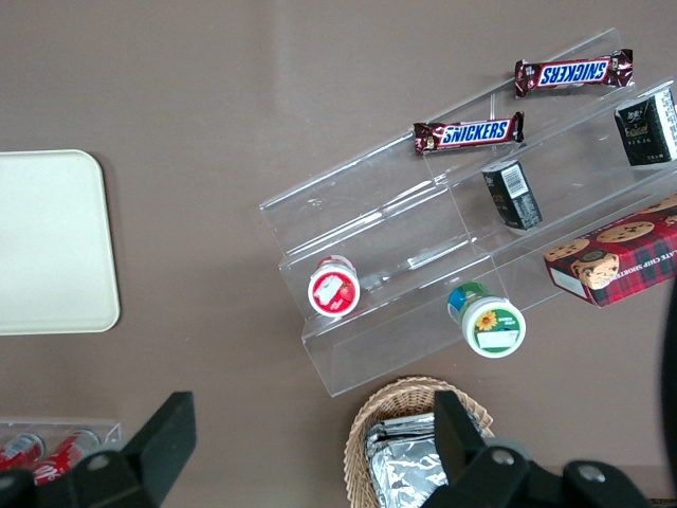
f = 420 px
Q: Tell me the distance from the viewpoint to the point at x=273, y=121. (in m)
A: 0.557
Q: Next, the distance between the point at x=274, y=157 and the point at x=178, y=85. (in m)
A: 0.153
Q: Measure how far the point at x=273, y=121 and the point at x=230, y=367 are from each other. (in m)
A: 0.356
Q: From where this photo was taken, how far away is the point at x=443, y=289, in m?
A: 0.559
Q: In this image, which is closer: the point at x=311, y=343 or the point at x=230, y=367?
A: point at x=311, y=343
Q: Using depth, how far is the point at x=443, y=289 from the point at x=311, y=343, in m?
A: 0.191
